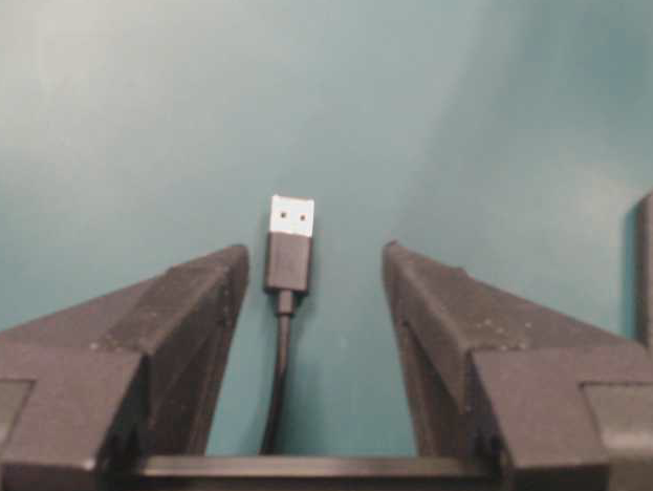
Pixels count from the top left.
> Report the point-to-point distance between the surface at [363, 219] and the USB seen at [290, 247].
Roughly 2.5 centimeters in a straight line.
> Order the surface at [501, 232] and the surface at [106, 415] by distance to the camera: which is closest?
Should be the surface at [106, 415].
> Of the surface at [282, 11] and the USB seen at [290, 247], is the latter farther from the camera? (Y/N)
N
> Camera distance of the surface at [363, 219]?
It's roughly 17.8 centimeters from the lens.
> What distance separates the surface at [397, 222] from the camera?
Roughly 17.8 centimeters from the viewpoint.
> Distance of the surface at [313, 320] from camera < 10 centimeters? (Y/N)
N
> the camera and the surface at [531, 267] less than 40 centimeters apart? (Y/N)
Y
